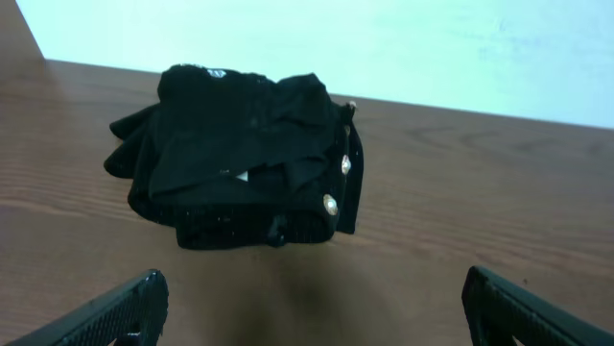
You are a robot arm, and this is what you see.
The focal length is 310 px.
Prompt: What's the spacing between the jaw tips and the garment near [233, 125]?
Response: ~11.9 in

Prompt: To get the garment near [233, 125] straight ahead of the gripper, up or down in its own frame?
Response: down

